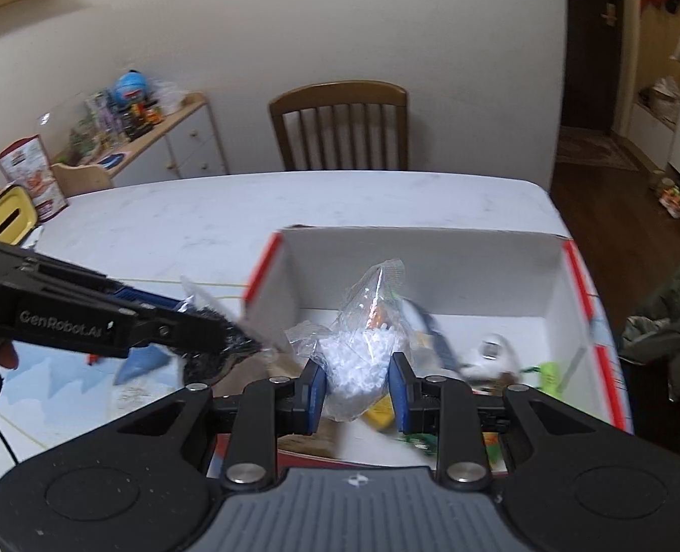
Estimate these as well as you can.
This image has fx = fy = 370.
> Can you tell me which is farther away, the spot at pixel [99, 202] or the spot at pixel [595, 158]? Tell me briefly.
It would be the spot at pixel [595, 158].
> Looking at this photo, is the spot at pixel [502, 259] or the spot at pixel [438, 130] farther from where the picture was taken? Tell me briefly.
The more distant is the spot at pixel [438, 130].
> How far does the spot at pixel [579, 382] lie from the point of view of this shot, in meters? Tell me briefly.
Close to 0.240 metres.
